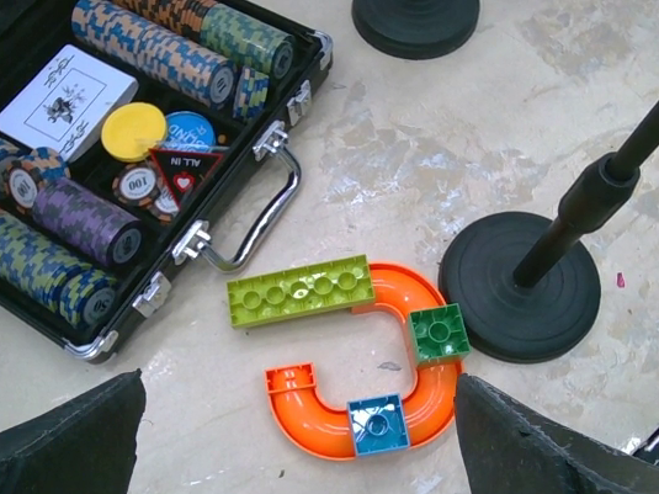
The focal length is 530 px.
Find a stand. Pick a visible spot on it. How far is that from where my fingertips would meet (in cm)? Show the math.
Where the fingertips would meet: at (298, 385), depth ≈ 14.8 cm
Stand: at (415, 27), depth ≈ 43.9 cm
Forward = object depth − fingertip depth = 43.9 − 14.8 = 29.1 cm
Right of the fingertips ≈ 8.2 cm
Down from the fingertips ≈ -25.0 cm
Distance = √(forward² + right² + down²) = √(29.1² + 8.2² + (-25.0)²) = 39.2 cm
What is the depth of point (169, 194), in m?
0.386
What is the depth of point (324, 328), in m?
0.367
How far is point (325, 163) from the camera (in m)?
0.413
